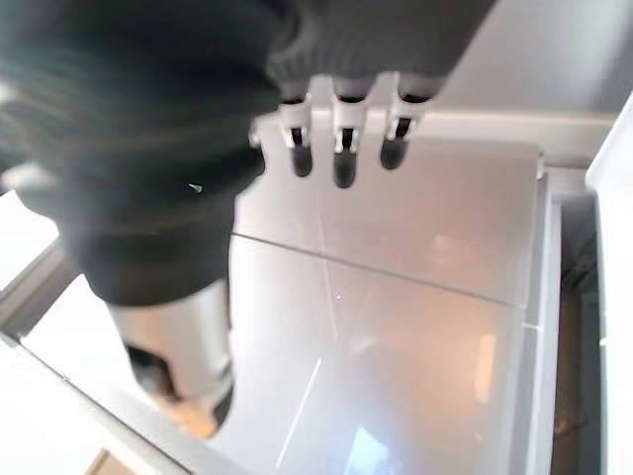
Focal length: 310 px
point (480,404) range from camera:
47.1 centimeters
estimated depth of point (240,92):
6.2 centimeters
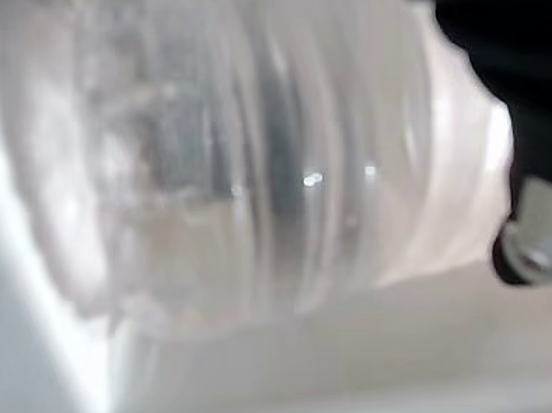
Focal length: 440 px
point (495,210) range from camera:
12.8 centimeters
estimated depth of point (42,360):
15.0 centimeters
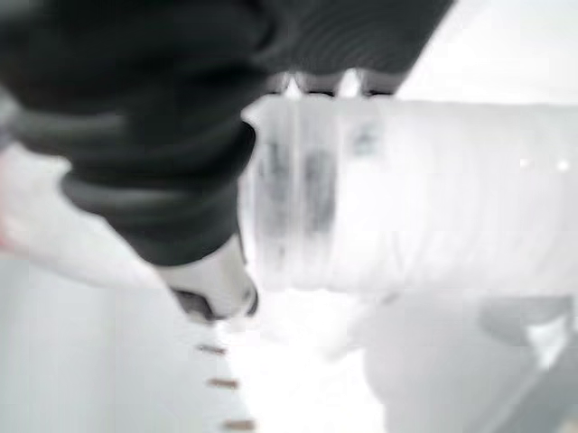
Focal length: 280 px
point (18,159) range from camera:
9.8 centimeters
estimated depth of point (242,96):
5.5 centimeters
